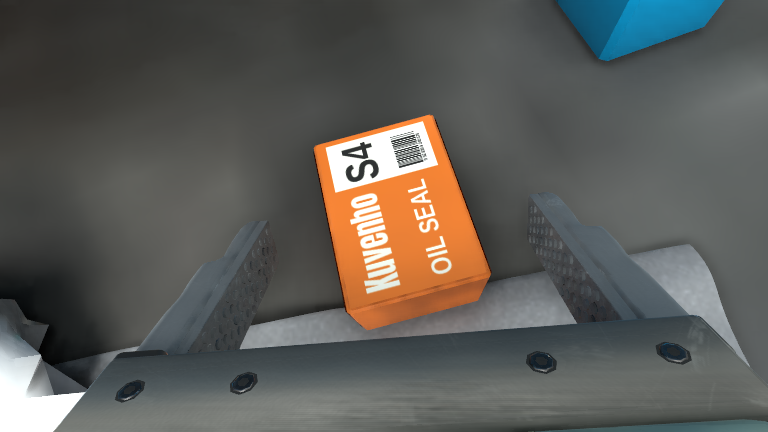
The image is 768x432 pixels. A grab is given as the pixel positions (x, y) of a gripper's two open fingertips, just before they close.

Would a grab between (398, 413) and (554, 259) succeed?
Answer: No

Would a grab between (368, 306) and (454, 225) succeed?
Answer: No

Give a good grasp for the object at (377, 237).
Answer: [[318, 254], [481, 210]]

